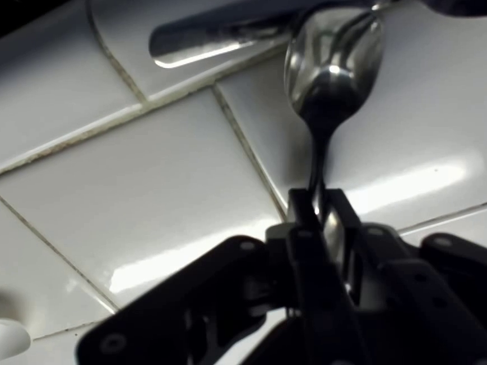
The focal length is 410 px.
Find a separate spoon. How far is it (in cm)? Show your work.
Position in the image: (335, 49)
Edge pixels: (284, 83), (355, 113)
Apparent size = √((355 - 284)² + (113 - 83)²) = 77 px
Real size ≈ 2.7 cm
Distance from the camera = focal length × real size / apparent size = 410 × 2.7 / 77 = 14.4 cm
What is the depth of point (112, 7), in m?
0.137
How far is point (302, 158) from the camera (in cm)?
17.4
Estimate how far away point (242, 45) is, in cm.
14.1
